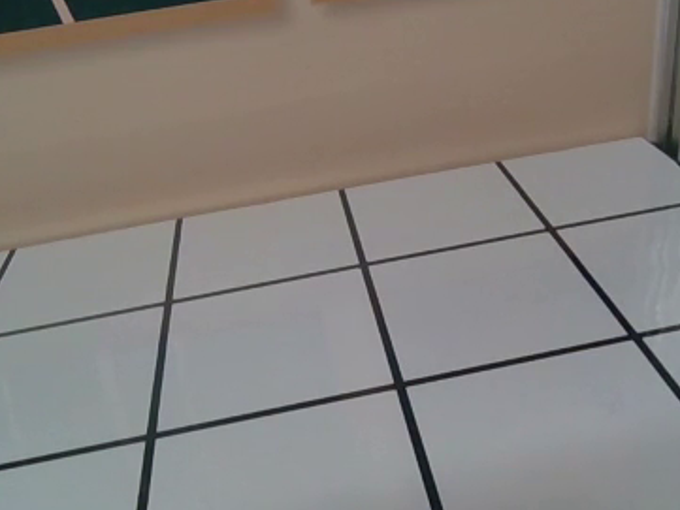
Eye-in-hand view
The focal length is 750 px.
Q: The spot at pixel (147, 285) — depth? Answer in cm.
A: 39.8
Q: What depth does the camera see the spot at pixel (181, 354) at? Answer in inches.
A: 13.3
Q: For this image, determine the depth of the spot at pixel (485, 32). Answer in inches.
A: 18.8
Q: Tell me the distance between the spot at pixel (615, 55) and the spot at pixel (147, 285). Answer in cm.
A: 33.4
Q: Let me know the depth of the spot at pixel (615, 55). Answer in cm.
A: 49.4
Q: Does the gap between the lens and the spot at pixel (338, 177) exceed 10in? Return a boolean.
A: True
